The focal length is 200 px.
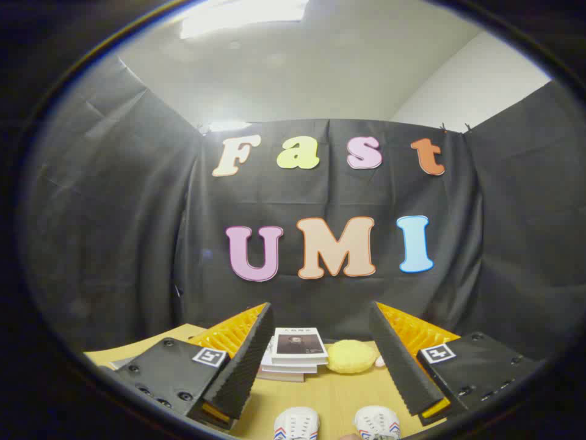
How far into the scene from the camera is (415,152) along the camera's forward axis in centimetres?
99.8

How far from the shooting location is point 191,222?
43.61 inches

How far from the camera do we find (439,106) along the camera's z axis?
1.29 meters

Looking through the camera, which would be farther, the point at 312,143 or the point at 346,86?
the point at 346,86

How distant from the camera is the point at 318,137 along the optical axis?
3.774 ft

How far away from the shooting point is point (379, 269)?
0.86 metres

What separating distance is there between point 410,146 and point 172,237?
5.195ft

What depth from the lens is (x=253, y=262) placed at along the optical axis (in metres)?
1.00

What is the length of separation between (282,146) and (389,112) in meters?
2.40

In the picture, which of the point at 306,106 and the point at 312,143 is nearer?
the point at 312,143

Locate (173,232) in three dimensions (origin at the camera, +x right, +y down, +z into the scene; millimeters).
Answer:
(-730, 76, 1061)

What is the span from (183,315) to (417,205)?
150.5 cm

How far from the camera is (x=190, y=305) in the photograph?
0.94m

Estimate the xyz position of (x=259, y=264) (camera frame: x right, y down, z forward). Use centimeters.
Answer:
(-17.7, 25.8, 98.8)

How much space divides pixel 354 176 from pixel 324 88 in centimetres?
210.4

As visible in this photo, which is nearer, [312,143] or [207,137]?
[312,143]

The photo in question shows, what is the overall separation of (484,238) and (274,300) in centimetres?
122.9

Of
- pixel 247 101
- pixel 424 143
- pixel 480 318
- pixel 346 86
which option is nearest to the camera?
pixel 480 318

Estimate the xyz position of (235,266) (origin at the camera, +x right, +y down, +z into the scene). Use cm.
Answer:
(-31.2, 27.3, 100.9)

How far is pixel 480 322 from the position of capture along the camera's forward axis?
551 mm

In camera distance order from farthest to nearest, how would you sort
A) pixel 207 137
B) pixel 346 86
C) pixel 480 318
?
pixel 346 86
pixel 207 137
pixel 480 318

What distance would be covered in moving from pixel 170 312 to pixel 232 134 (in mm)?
1401

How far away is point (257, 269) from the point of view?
0.98m
